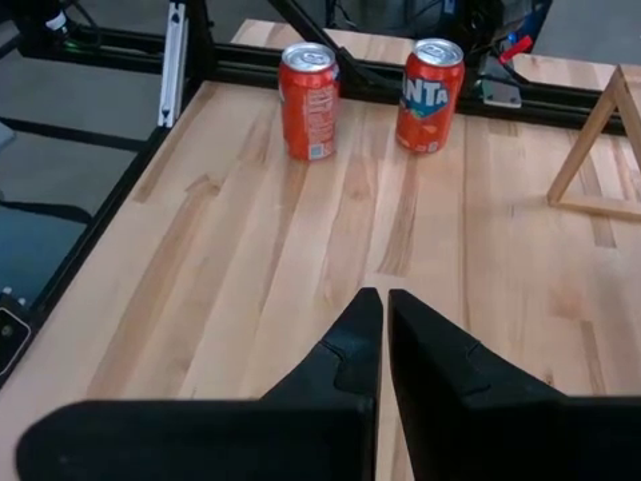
From this vantage point, how far off is point (x=221, y=70)?
a: 36.1 inches
b: 16.7 inches
c: 24.6 inches
c
between point (x=2, y=72) and point (x=182, y=95) which is further from camera
a: point (x=2, y=72)
b: point (x=182, y=95)
a
Depth of point (x=102, y=42) minus depth of point (x=622, y=310)?
a: 10.3 inches
b: 20.8 inches
a
how much behind point (x=522, y=75) is point (x=76, y=99)
a: 33.0 inches
b: 53.0 inches
c: 20.5 inches
d: 85.3 inches
b
Determine the distance from point (x=221, y=70) to point (x=522, y=75).
a: 83.3 inches
b: 17.8 inches
c: 29.7 inches
d: 49.8 inches
b
distance from point (x=622, y=310) to point (x=2, y=72)?
a: 173.7 inches
b: 102.9 inches
b
